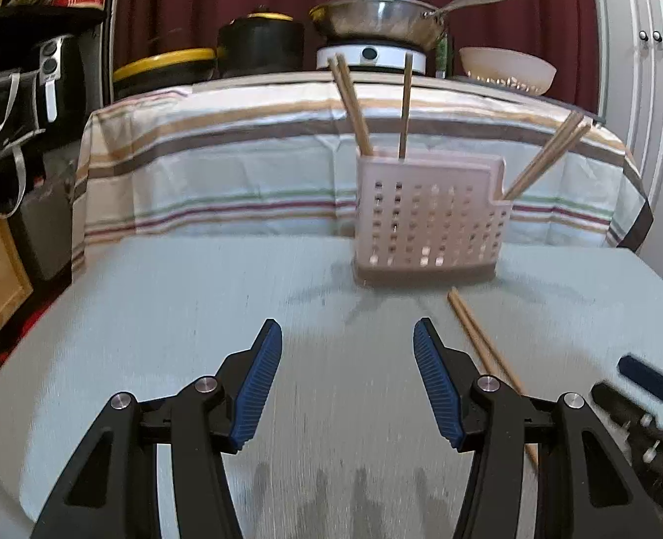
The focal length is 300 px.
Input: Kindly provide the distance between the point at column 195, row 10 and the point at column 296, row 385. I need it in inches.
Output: approx. 47.3 in
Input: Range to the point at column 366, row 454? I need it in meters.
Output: approx. 0.180 m
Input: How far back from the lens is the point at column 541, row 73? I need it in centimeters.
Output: approx. 41.4 cm
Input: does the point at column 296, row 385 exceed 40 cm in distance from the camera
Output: nope
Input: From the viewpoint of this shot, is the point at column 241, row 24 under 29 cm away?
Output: nope
